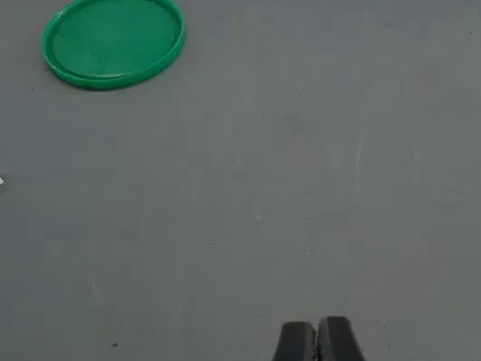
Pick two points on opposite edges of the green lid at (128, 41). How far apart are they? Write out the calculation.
Physical span: about 8.7 cm
Edge pixels: (42, 41), (183, 41)
Apparent span = 183 - 42 = 141 px
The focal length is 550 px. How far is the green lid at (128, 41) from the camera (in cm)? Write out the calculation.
Depth = focal length * physical span / apparent span = 550 * 8.7 / 141 = 33.9 cm
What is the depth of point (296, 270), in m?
0.259
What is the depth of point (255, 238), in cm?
26.9
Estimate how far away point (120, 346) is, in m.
0.243
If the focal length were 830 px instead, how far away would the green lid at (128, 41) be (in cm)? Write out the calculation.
Depth = focal length * physical span / apparent span = 830 * 8.7 / 141 = 51.2 cm
